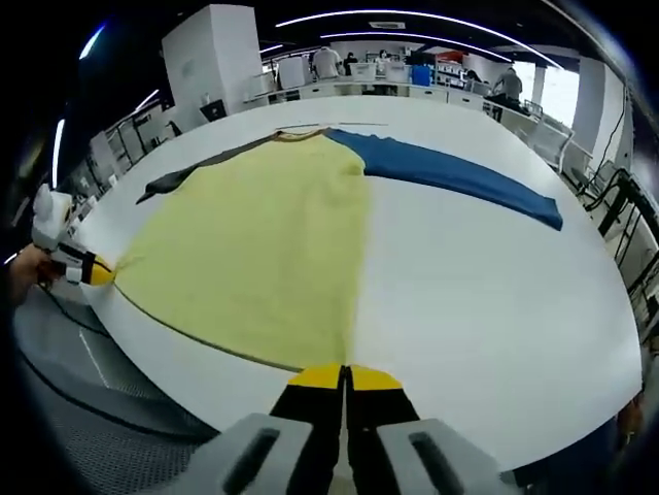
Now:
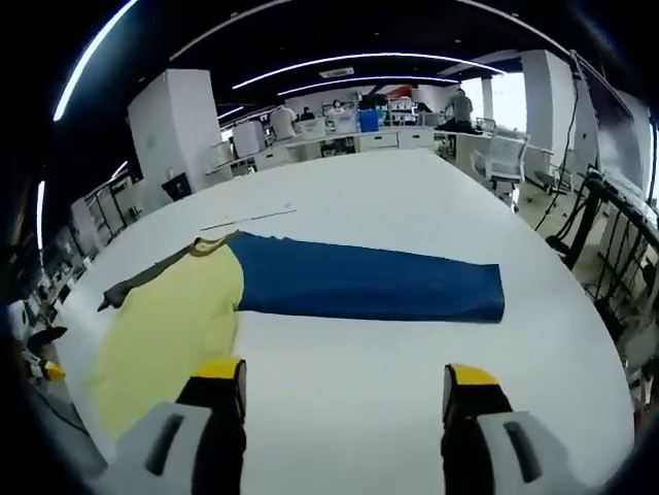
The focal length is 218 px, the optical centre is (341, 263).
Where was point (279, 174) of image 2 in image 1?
[345, 100]
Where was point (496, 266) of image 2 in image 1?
[553, 200]
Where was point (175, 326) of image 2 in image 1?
[281, 186]
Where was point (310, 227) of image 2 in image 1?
[406, 137]
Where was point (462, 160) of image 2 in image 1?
hidden
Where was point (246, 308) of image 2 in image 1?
[374, 174]
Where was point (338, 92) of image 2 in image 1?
[385, 43]
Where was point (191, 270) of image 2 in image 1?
[281, 151]
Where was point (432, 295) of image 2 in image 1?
[518, 198]
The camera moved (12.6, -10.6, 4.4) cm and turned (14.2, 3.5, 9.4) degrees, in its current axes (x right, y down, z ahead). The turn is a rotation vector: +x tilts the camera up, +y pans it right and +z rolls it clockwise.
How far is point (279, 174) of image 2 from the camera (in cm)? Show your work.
Match in image 1: (345, 100)
Lens distortion: too large to triangulate
Depth: about 80.7 cm
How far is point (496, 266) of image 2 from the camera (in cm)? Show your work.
Match in image 1: (553, 200)
Lens distortion: too large to triangulate
Depth: about 22.1 cm
